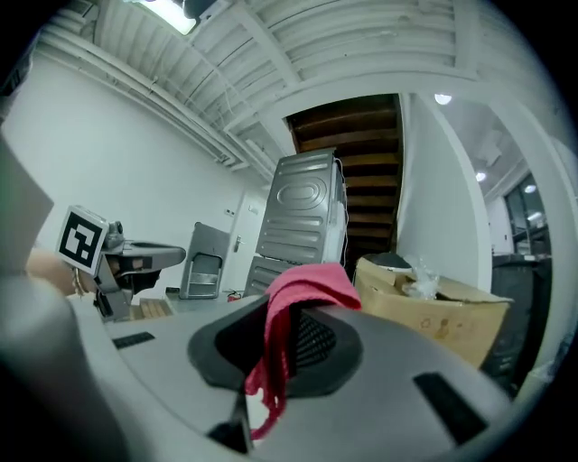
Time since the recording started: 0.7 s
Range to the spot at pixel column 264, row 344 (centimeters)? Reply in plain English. The spot at pixel column 264, row 344 is at a depth of 9 centimeters.
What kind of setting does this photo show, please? An indoor workspace or utility area
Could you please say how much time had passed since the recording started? 0.7 s
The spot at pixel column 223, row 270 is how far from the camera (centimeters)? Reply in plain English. From where the picture was taken, the spot at pixel column 223, row 270 is about 230 centimeters away.
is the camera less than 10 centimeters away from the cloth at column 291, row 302 yes
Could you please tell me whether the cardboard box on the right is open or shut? The cardboard box is open.
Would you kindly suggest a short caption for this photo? Red cloth held by a robot gripper
